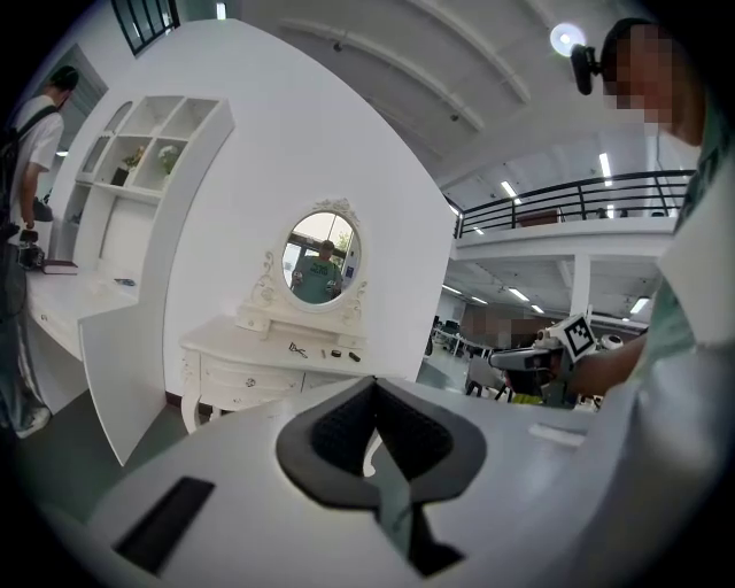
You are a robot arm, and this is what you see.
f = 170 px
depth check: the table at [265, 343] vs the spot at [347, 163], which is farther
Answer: spot at [347, 163]
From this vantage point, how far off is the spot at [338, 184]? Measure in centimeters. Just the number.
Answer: 100.3
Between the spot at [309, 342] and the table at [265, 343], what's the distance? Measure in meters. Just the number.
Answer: 0.240
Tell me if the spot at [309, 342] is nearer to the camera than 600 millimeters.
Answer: no
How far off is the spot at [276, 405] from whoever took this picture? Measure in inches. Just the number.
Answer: 2.8
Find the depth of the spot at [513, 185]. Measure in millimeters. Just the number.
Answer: 3689
